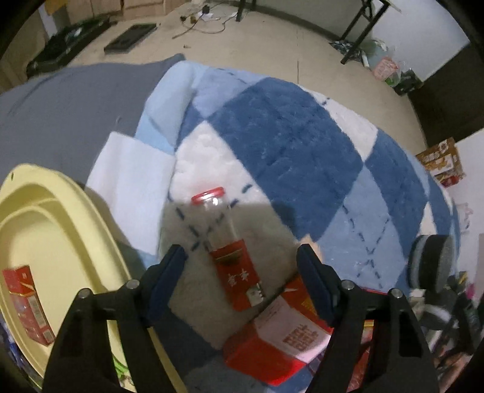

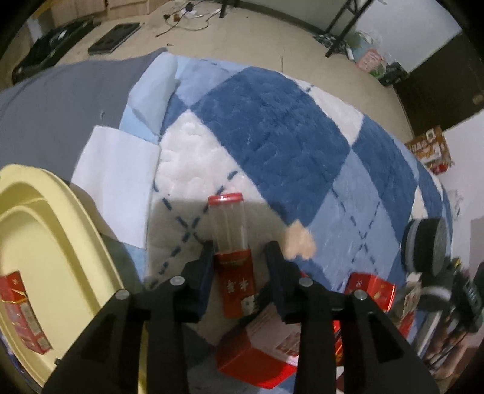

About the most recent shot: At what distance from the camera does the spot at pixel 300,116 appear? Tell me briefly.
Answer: Roughly 4.8 in.
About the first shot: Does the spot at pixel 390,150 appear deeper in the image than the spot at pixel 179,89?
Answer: Yes
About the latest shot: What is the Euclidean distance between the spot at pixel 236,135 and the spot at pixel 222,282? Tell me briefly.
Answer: 3.4 in or so.
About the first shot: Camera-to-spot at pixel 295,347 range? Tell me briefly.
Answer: The camera is 3.1 in from the spot at pixel 295,347.
